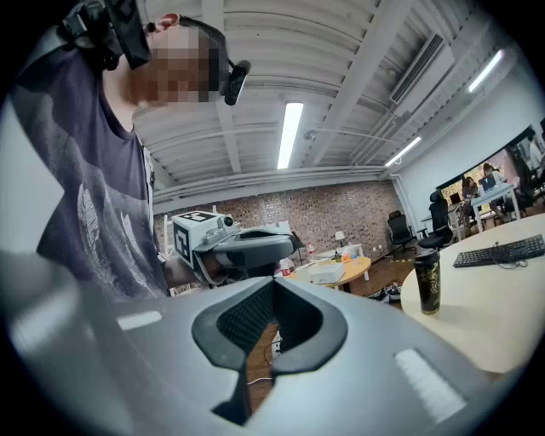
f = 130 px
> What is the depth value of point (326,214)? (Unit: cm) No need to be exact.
~299 centimeters
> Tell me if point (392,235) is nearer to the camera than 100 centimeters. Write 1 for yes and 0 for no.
0
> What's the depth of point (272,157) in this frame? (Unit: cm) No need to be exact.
~266 centimeters
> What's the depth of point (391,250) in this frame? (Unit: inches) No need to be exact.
~115 inches
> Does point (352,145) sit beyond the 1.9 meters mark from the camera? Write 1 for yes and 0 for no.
1
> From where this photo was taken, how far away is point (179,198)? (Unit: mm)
~2606 millimeters
